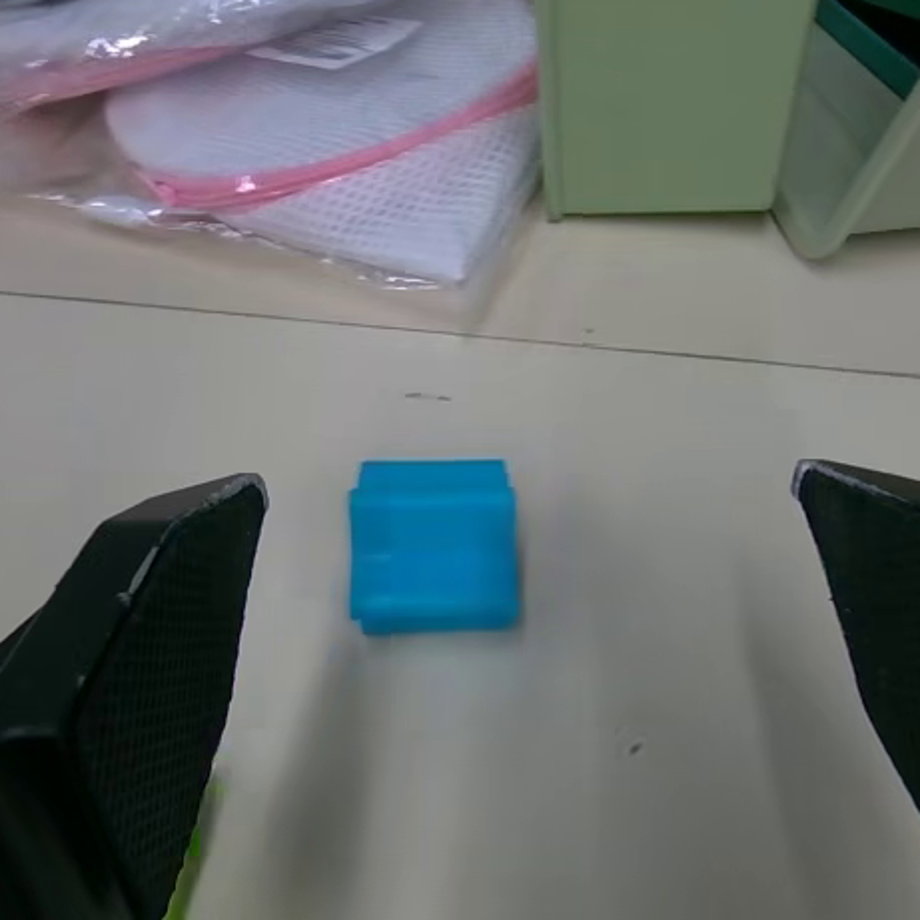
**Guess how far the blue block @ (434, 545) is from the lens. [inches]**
Roughly 5.8 inches

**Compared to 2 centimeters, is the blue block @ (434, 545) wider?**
Yes

